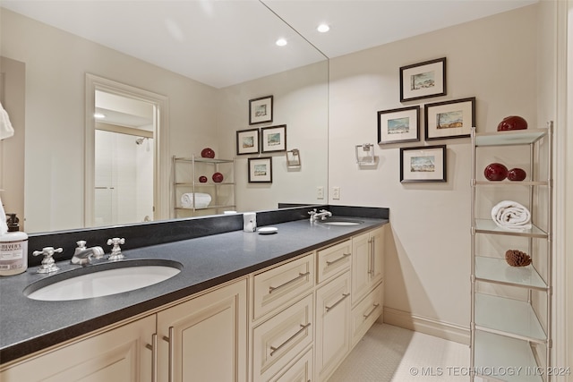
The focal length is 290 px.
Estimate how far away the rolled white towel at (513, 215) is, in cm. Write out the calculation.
Endpoints: (490, 215), (531, 215)
True span ~ 23.0 cm
Span in pixels = 531 - 490 = 41 px
Distance from the camera = focal length * true span / span in pixels = 290 * 23.0 / 41 = 162.7 cm
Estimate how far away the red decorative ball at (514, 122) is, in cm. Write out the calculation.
Endpoints: (497, 126), (527, 124)
True span ~ 18.1 cm
Span in pixels = sqrt((527 - 497)**2 + (126 - 124)**2) = 30 px
Distance from the camera = focal length * true span / span in pixels = 290 * 18.1 / 30 = 175.0 cm
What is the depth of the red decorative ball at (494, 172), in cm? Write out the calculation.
Endpoints: (483, 172), (508, 172)
True span ~ 14.9 cm
Span in pixels = 508 - 483 = 25 px
Distance from the camera = focal length * true span / span in pixels = 290 * 14.9 / 25 = 172.8 cm
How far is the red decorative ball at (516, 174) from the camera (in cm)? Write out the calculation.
Endpoints: (507, 174), (526, 174)
True span ~ 11.3 cm
Span in pixels = 526 - 507 = 19 px
Distance from the camera = focal length * true span / span in pixels = 290 * 11.3 / 19 = 172.5 cm
